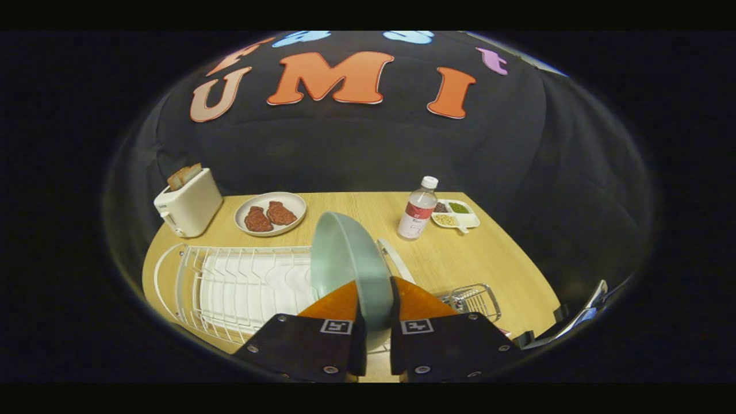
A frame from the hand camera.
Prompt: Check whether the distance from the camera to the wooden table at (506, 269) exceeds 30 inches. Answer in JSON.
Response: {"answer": false}

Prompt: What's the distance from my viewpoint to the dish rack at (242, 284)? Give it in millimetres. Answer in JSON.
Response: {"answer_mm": 274}

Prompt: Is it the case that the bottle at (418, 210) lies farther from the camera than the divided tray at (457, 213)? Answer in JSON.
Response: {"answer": false}

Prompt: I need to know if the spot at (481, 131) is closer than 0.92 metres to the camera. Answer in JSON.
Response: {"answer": true}

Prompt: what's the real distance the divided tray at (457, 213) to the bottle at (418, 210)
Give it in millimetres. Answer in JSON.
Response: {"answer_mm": 244}

